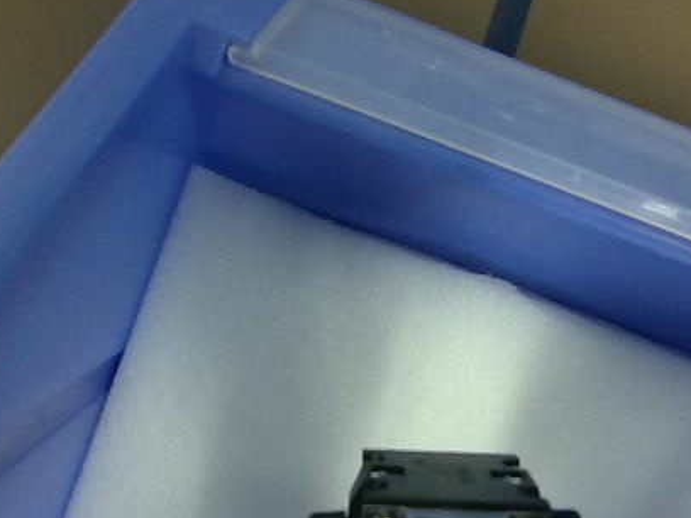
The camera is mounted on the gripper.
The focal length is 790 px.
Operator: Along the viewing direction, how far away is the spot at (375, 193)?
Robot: approx. 187 millimeters
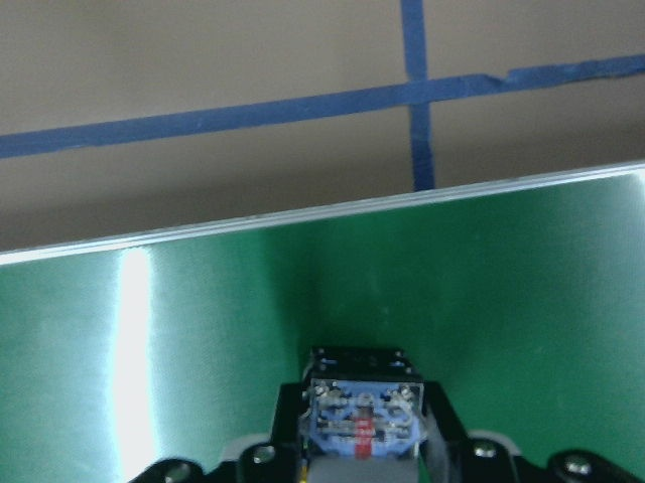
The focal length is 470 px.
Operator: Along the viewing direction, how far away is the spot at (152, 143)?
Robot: approx. 215 millimeters
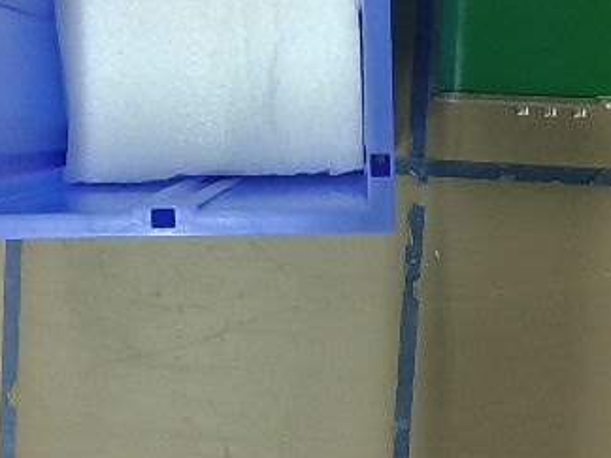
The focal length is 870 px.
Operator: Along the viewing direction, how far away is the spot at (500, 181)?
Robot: approx. 510 millimeters
